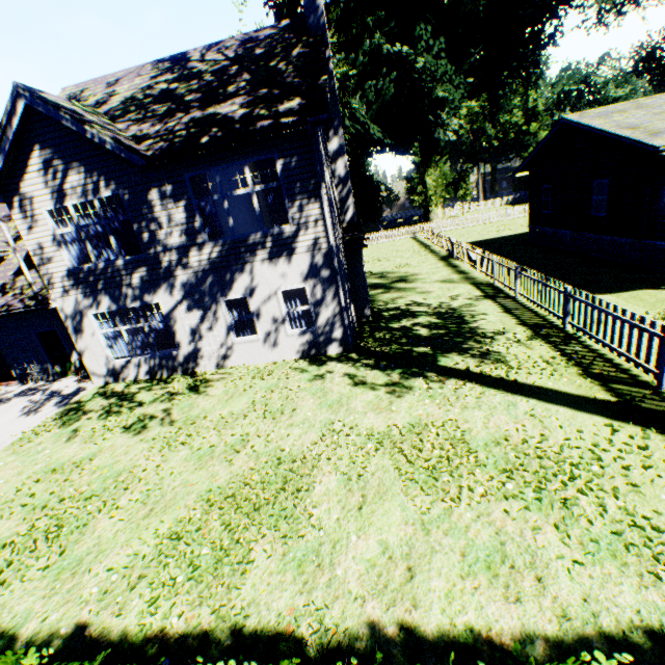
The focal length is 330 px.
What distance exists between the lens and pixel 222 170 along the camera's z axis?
14.9 m

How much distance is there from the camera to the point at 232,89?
1050 cm

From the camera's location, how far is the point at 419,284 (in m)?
18.1

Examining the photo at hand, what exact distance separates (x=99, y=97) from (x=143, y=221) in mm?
6544

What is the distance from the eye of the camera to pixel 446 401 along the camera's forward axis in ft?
25.2

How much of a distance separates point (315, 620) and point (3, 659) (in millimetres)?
2916

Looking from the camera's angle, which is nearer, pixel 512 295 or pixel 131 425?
pixel 131 425

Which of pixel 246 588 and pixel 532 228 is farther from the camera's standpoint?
pixel 532 228

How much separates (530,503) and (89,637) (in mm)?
6296

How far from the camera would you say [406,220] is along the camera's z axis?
5828 centimetres

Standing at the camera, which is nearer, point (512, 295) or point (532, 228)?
point (512, 295)

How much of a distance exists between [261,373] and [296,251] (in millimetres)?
4131

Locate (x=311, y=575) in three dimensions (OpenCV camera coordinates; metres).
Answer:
(-0.29, 3.32, 4.55)

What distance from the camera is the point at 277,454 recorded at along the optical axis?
23.1ft

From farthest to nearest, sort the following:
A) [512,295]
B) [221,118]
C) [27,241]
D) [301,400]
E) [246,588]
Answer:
[512,295], [27,241], [221,118], [301,400], [246,588]

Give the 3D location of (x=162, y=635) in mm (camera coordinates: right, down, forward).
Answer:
(-2108, 3758, 4125)

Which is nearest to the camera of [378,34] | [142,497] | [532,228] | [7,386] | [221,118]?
[142,497]

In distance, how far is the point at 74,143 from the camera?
9.83m

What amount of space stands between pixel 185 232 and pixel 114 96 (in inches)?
270

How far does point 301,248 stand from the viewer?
1027 centimetres

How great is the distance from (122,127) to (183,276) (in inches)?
206

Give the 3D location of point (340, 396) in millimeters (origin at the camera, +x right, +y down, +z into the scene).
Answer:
(205, 1685, 8766)

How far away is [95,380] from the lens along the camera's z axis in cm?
1286
